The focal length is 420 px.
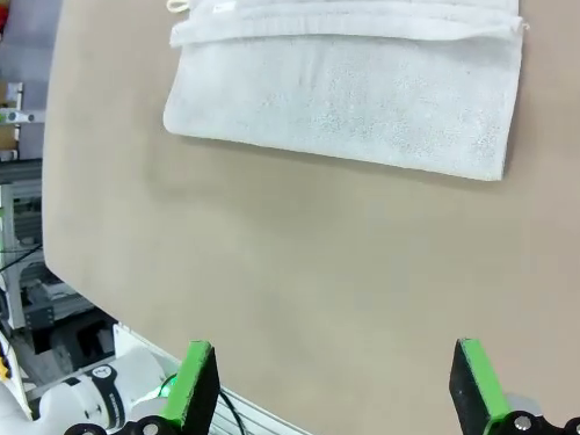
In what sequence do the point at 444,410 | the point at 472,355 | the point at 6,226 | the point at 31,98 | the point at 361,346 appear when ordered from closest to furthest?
the point at 472,355, the point at 444,410, the point at 361,346, the point at 6,226, the point at 31,98

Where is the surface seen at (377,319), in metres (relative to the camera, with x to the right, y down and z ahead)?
(0.076, 0.088, 0.354)

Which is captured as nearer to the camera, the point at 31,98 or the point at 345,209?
the point at 345,209

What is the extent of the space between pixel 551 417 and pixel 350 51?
0.351 meters

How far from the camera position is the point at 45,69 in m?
2.528

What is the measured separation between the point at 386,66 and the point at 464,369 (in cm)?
27.3

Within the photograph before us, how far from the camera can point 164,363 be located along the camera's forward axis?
76.6 centimetres

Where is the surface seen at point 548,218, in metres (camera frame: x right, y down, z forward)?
(0.186, -0.002, 0.265)

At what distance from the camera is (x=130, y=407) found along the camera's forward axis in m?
0.683

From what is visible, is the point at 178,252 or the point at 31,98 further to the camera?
the point at 31,98

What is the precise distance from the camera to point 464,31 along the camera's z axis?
0.282 meters

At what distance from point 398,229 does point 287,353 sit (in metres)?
0.178

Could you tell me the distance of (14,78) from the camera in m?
2.916

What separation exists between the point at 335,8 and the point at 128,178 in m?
0.351

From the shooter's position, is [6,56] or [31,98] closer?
[31,98]

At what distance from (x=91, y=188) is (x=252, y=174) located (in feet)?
1.091

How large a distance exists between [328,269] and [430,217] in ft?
0.351

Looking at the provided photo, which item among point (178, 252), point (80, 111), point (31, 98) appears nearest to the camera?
point (178, 252)

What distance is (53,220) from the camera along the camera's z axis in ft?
2.322

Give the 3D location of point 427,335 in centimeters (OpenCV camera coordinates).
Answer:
(11.4, 9.8, 32.9)

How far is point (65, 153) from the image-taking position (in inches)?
25.80

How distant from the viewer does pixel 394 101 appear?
1.068ft

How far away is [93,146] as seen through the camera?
23.42 inches
